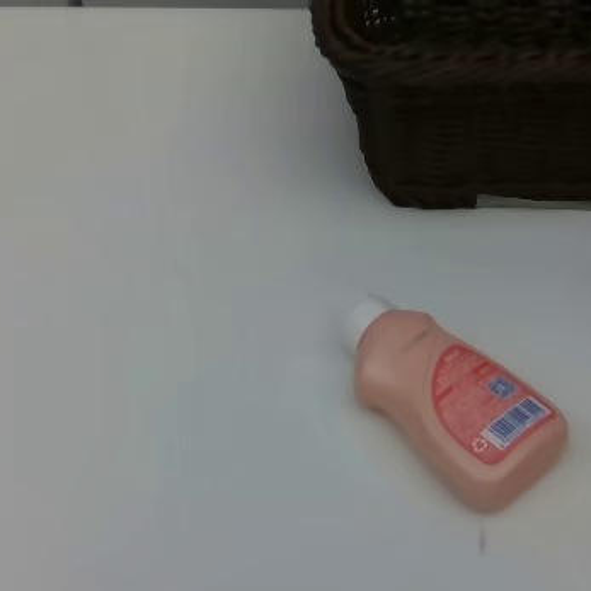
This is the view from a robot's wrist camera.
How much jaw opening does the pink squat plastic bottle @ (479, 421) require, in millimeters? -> 47 mm.
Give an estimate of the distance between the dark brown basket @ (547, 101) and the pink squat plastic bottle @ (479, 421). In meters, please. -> 0.157 m.
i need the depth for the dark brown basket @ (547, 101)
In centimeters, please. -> 46.6 cm.
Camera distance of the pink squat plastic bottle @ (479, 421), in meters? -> 0.411 m.
